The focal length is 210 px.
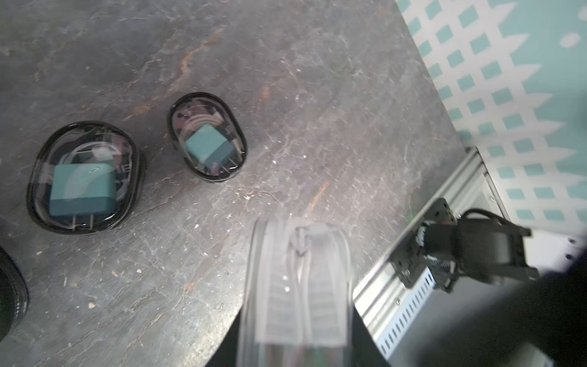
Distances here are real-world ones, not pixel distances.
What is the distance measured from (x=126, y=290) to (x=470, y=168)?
2.352ft

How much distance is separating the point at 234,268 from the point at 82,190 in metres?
0.177

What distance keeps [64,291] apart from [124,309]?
5.7 centimetres

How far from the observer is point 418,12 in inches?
19.94

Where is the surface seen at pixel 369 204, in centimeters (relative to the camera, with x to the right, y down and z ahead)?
(13.6, 4.5, 37.9)

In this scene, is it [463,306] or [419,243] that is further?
[463,306]

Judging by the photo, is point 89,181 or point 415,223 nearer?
point 89,181

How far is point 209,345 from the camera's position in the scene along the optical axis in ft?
0.819

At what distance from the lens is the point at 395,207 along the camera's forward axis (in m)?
0.405

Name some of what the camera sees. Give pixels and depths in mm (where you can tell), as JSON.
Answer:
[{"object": "black-rimmed pouch", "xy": [84, 178], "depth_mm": 197}, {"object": "white-rimmed pouch", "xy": [298, 279]}]

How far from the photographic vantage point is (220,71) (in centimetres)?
29.9

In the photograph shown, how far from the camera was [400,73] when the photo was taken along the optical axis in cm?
46.5

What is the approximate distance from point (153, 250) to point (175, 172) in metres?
0.089

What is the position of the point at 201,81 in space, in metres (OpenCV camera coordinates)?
(-0.133, -0.126, 0.286)

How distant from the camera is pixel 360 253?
35.6 cm

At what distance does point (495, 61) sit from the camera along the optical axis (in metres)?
0.442

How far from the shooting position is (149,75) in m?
0.262

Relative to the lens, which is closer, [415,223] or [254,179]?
[254,179]
